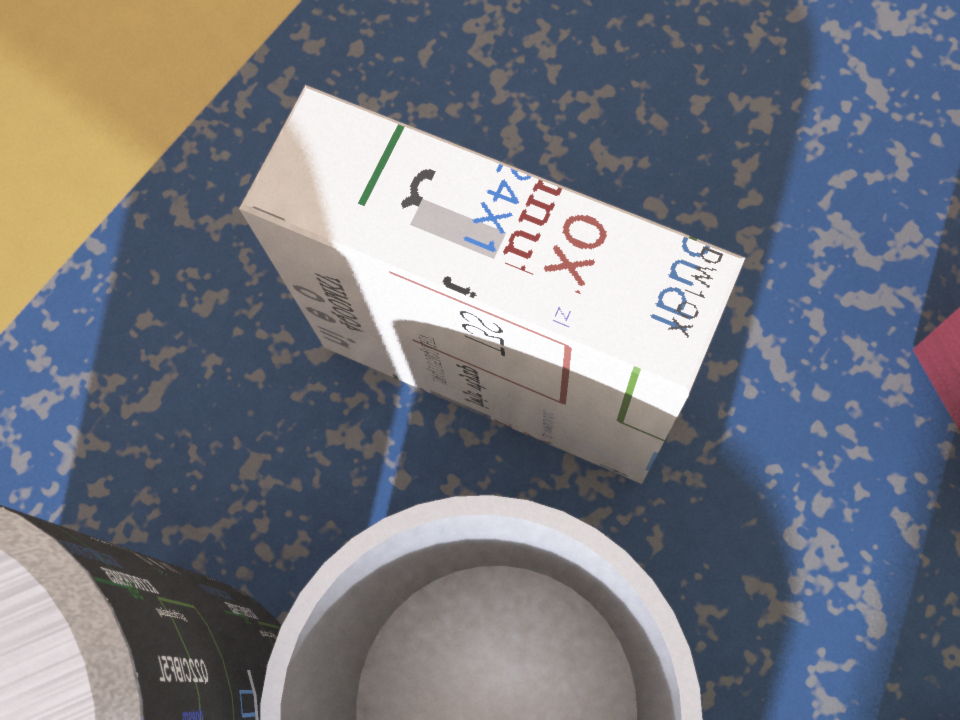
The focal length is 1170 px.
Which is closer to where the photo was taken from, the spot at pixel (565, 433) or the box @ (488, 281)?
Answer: The box @ (488, 281).
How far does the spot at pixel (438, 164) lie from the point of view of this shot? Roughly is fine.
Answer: 19 centimeters.
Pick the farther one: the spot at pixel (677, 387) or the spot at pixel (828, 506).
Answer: The spot at pixel (828, 506).
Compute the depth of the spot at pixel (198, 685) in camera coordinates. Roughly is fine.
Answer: 17 centimeters.
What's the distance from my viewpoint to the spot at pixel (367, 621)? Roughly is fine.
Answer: 23 centimeters.
